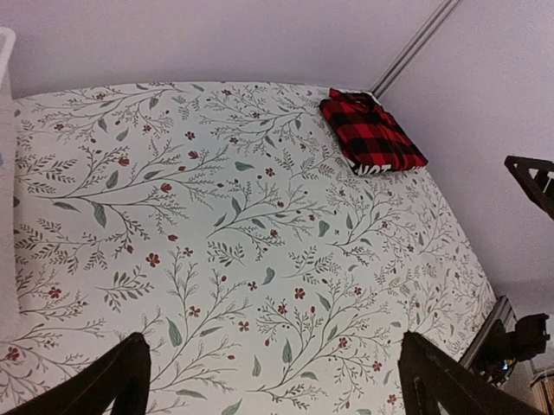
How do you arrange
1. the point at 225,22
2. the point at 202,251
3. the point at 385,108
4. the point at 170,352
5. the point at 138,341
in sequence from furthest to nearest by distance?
1. the point at 385,108
2. the point at 225,22
3. the point at 202,251
4. the point at 170,352
5. the point at 138,341

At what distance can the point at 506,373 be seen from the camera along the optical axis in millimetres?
473

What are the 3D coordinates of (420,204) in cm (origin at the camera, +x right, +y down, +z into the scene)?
(33.9, 0.2, 63.0)

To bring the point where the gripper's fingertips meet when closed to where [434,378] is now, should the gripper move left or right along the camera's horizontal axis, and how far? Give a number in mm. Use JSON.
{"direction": "right", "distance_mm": 47}

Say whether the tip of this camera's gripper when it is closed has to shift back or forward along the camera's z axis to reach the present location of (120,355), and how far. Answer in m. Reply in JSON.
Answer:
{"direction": "back", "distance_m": 0.019}

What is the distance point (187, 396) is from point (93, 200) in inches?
10.38

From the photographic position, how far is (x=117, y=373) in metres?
0.070

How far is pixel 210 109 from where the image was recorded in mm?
499

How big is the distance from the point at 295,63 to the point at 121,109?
397mm

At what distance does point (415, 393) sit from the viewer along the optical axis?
0.078 metres

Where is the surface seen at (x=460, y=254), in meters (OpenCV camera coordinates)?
(0.448, 0.123, 0.609)

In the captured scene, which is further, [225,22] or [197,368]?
[225,22]

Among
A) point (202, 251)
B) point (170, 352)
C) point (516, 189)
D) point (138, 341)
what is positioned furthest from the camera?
point (516, 189)

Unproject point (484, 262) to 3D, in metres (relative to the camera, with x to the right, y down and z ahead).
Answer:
(0.584, 0.164, 0.668)

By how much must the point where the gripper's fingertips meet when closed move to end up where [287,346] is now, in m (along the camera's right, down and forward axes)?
(0.017, 0.129, 0.251)

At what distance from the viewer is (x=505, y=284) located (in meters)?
0.619

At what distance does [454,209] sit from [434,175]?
117 mm

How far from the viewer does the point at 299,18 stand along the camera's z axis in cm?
50.7

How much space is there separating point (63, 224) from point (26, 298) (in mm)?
103

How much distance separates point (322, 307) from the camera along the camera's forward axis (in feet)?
1.290

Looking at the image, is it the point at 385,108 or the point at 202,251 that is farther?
the point at 385,108

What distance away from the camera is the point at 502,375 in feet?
1.529

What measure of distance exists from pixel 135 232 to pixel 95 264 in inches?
2.57

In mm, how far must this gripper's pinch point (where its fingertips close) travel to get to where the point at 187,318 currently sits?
255

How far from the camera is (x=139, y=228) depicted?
342mm

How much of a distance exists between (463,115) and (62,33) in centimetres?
89.2
